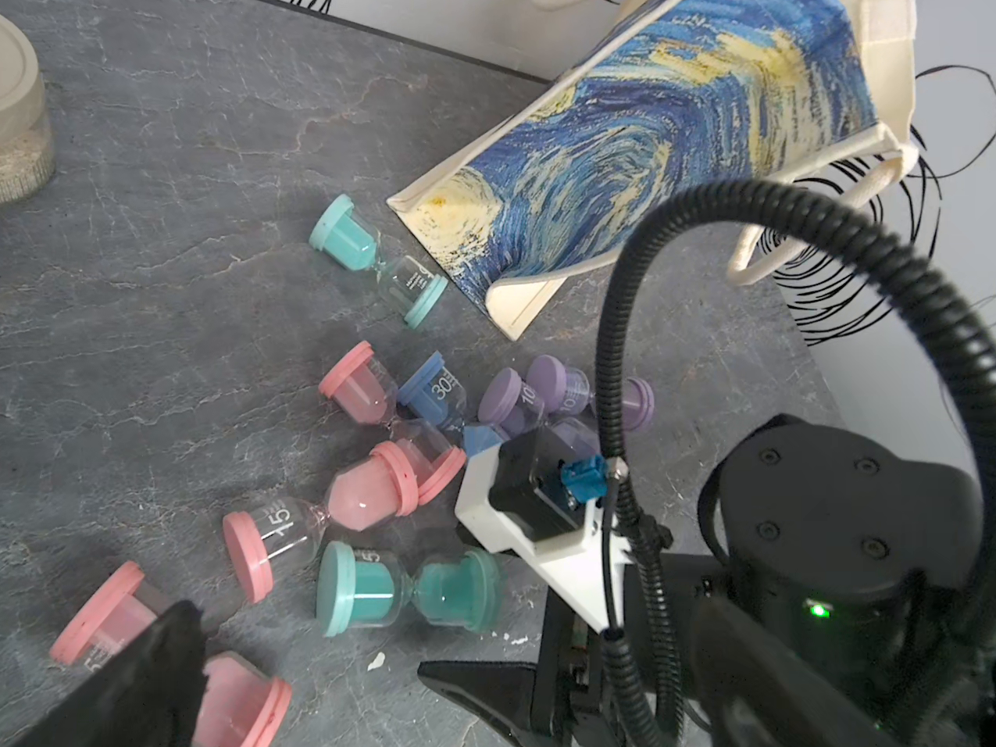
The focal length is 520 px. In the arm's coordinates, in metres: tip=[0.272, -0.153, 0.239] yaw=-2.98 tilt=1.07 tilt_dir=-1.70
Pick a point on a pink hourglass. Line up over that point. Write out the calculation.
Pink hourglass: pixel (222, 705)
Spot straight below the gripper: (237, 638)
Offset right in the image ~ -0.006 m
Offset up in the image ~ -0.026 m
Image right, in the arm's axes = (cos(yaw), sin(yaw)) = (cos(-2.98), sin(-2.98)) = (-0.987, -0.161)
Image up, in the arm's axes = (-sin(yaw), cos(yaw)) = (0.161, -0.987)
Move = offset right * image right + offset up * image up = -0.006 * (-0.987, -0.161) + (-0.026) * (0.161, -0.987) = (0.002, 0.027) m
Goal = tip + move = (0.272, -0.153) + (0.002, 0.027) = (0.274, -0.126) m
Distance to move = sqrt(0.002**2 + 0.027**2) = 0.027 m
Lined up already (within 0.02 m)? 0.027 >= 0.02, so no
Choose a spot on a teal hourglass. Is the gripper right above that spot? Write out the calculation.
Teal hourglass: pixel (397, 588)
Spot straight below the gripper: (237, 638)
Offset right in the image ~ 0.077 m
Offset up in the image ~ 0.023 m
Image right, in the arm's axes = (cos(yaw), sin(yaw)) = (cos(-2.98), sin(-2.98)) = (-0.987, -0.161)
Image up, in the arm's axes = (-sin(yaw), cos(yaw)) = (0.161, -0.987)
Move = offset right * image right + offset up * image up = 0.077 * (-0.987, -0.161) + 0.023 * (0.161, -0.987) = (-0.072, -0.035) m
Goal = tip + move = (0.272, -0.153) + (-0.072, -0.035) = (0.200, -0.188) m
Distance to move = sqrt((-0.072)**2 + (-0.035)**2) = 0.080 m
Lined up (within 0.02 m)? 0.080 >= 0.02, so no
